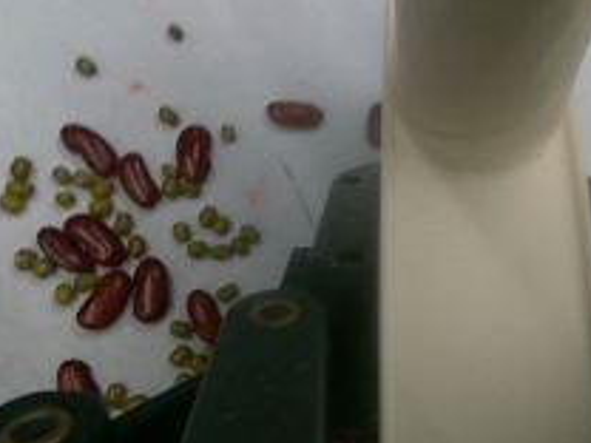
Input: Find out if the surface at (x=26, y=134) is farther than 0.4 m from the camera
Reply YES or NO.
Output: NO.
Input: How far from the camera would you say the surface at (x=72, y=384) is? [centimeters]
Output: Roughly 14 cm.
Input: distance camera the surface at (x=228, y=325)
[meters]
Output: Roughly 0.07 m.
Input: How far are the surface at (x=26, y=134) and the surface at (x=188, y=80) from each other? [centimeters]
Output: Roughly 4 cm.
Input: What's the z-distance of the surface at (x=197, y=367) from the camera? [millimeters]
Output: Roughly 151 mm.
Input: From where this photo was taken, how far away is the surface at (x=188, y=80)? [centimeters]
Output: Roughly 18 cm.
